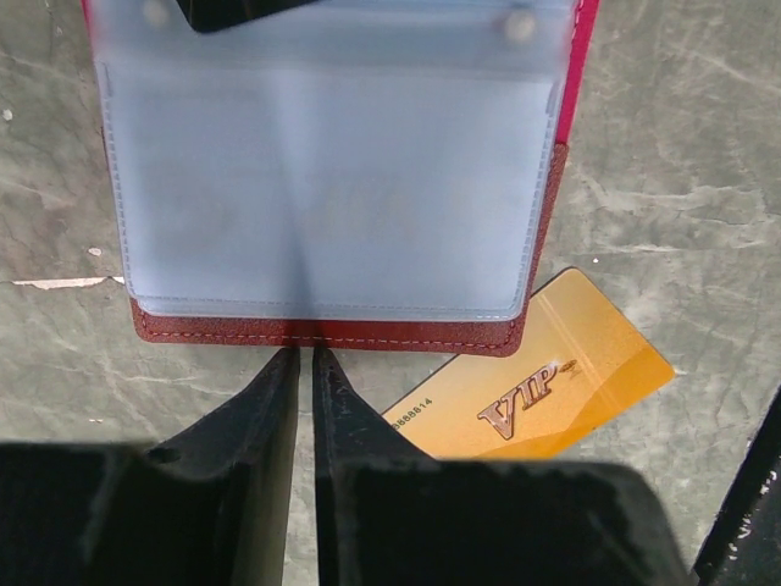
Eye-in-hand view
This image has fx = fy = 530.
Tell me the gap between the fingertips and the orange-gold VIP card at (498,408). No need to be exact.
6 centimetres, roughly.
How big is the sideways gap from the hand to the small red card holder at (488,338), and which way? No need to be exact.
Just about 5 centimetres right.
